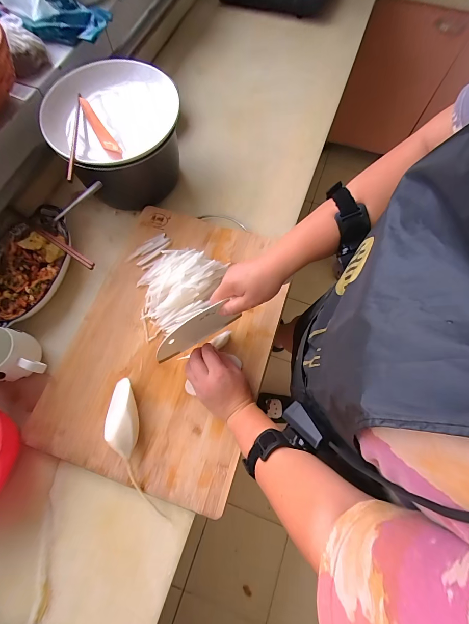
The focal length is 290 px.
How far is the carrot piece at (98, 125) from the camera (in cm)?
53.4
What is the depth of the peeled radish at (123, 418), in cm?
45.0
